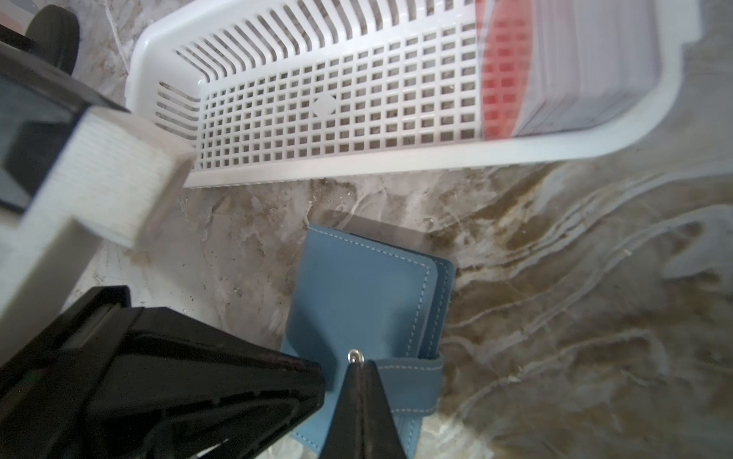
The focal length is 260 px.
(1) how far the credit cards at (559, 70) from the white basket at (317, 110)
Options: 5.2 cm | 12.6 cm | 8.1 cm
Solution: 12.6 cm
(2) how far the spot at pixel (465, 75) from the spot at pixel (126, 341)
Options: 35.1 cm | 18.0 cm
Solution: 18.0 cm
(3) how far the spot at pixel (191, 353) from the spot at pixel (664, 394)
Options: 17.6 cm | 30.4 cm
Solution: 17.6 cm
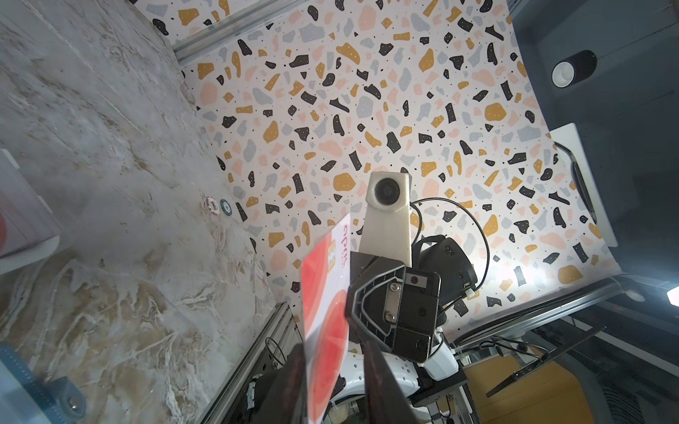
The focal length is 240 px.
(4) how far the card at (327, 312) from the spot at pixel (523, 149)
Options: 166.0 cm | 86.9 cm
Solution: 86.9 cm
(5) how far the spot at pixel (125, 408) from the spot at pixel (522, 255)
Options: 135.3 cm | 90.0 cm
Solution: 90.0 cm
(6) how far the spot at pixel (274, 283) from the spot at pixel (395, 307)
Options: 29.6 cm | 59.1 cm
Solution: 59.1 cm
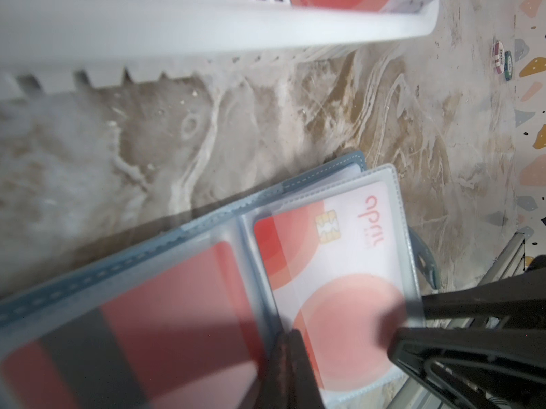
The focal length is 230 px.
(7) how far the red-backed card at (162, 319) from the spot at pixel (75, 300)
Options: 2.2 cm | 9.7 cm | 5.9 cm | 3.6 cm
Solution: 2.2 cm
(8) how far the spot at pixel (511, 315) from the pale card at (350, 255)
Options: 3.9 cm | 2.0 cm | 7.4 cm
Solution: 7.4 cm
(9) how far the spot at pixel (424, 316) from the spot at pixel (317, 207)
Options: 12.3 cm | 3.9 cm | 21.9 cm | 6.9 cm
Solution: 6.9 cm
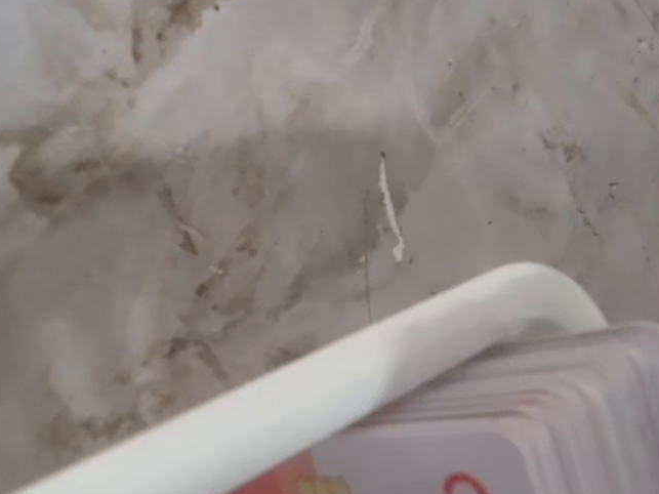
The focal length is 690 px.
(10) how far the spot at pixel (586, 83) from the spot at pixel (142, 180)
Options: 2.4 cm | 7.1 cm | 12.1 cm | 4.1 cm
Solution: 12.1 cm
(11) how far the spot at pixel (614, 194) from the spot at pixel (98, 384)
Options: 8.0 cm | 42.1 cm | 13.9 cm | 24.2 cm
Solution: 13.9 cm
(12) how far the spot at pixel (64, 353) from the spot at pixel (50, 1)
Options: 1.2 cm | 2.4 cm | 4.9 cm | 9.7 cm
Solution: 4.9 cm
